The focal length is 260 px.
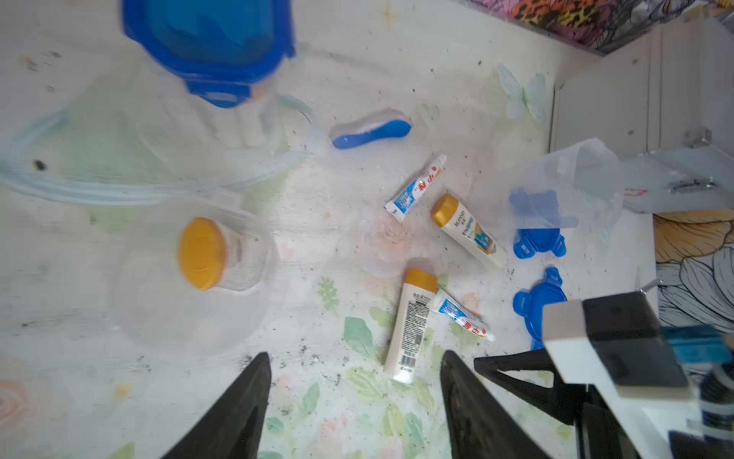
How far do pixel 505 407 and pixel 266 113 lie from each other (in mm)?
485

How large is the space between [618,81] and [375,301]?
43.0 centimetres

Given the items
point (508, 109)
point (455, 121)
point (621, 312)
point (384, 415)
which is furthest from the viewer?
point (508, 109)

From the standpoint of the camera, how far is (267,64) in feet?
0.484

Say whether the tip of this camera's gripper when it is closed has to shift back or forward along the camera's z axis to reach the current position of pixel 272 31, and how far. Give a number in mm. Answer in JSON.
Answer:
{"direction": "forward", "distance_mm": 56}

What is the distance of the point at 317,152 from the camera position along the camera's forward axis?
0.304 metres

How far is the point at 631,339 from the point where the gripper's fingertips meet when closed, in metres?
0.129

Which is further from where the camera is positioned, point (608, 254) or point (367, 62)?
point (608, 254)

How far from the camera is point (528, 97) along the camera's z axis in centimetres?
42.3

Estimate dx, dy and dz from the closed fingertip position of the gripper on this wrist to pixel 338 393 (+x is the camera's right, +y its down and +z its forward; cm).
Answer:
(-2.3, 13.1, 19.7)

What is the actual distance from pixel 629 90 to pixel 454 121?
21.9 cm

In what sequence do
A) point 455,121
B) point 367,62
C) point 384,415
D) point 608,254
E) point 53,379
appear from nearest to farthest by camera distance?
point 53,379 < point 384,415 < point 367,62 < point 455,121 < point 608,254

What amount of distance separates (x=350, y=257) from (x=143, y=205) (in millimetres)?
212

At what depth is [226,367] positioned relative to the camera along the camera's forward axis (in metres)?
0.259

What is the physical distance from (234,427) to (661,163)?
49.2 cm

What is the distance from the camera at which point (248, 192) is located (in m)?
0.277

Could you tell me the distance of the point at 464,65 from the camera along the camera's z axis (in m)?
0.385

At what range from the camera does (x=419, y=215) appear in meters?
0.342

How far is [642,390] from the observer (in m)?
0.126

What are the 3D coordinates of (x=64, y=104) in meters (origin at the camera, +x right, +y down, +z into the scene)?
(-0.267, -0.100, 0.232)

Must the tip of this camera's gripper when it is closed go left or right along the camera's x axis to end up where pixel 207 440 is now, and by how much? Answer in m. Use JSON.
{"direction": "left", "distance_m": 0.035}

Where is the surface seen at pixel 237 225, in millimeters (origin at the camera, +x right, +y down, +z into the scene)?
(-128, 3, 271)

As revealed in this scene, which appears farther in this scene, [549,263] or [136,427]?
[549,263]

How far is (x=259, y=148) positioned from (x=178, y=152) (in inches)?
3.04

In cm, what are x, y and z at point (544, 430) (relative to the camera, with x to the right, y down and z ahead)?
(27.9, 29.3, 38.7)

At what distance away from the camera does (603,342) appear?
0.127 meters

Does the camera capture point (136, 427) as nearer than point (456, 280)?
Yes
